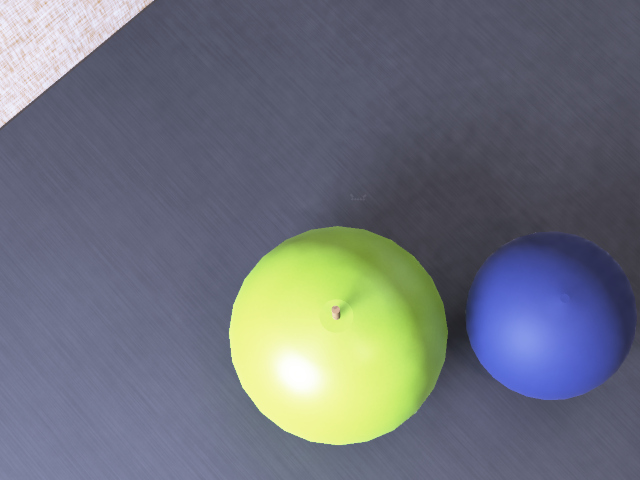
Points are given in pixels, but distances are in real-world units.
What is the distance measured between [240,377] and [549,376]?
0.10 m

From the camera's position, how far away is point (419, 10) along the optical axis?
44.0 centimetres

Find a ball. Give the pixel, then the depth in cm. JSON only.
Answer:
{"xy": [551, 315], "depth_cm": 35.2}

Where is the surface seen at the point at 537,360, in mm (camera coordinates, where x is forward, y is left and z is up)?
(356, -69, -38)

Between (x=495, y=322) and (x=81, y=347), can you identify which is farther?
(x=81, y=347)

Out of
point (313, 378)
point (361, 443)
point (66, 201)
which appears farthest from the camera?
point (66, 201)

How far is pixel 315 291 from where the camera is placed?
0.35 m

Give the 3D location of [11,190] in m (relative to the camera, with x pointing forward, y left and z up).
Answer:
(0.427, 0.117, 0.019)

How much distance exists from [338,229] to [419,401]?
6.1 cm

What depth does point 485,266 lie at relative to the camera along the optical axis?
14.75 inches

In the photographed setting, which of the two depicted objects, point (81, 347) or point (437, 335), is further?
point (81, 347)

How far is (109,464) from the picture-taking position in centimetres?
40.0

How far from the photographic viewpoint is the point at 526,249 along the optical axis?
14.40 inches

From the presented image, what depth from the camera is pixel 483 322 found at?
1.199 feet

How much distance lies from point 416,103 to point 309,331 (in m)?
0.12

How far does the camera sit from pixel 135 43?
0.44 meters

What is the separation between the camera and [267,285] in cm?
35.4

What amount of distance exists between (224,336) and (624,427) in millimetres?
147
